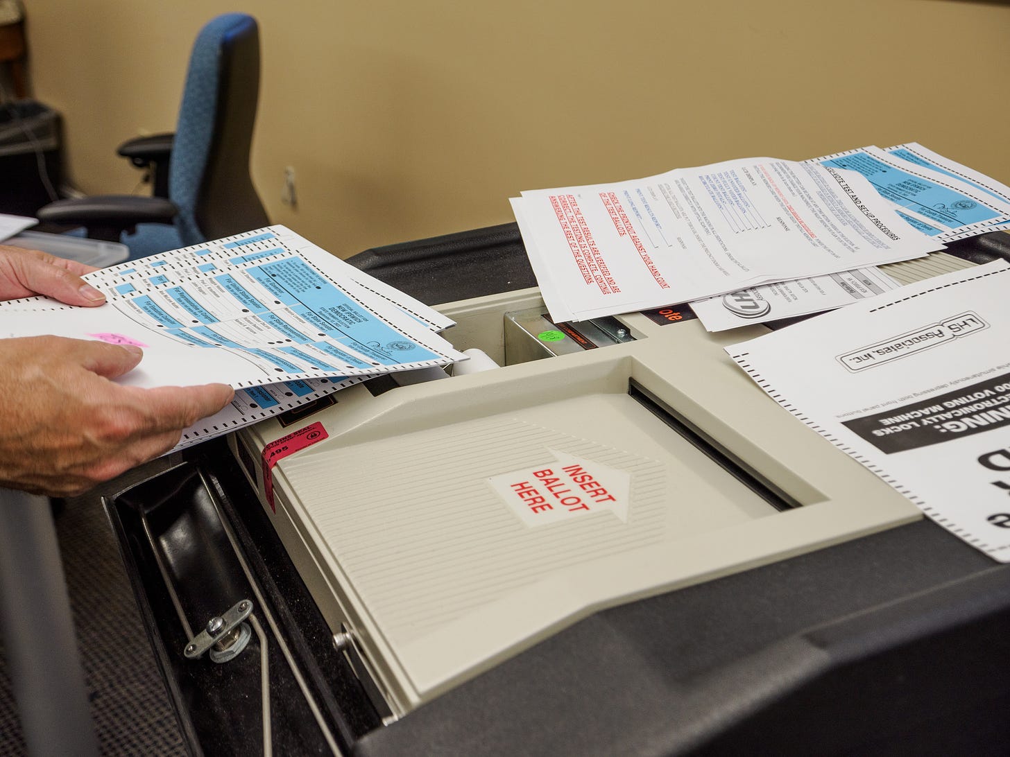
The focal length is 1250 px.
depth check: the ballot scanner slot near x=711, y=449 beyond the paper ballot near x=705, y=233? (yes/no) no
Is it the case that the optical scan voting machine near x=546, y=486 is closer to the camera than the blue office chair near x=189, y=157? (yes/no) yes
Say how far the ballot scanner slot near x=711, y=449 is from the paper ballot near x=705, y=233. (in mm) My estimate is 299 mm.
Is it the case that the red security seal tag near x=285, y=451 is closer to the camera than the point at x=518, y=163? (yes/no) yes
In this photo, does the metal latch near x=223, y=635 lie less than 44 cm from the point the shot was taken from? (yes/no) no
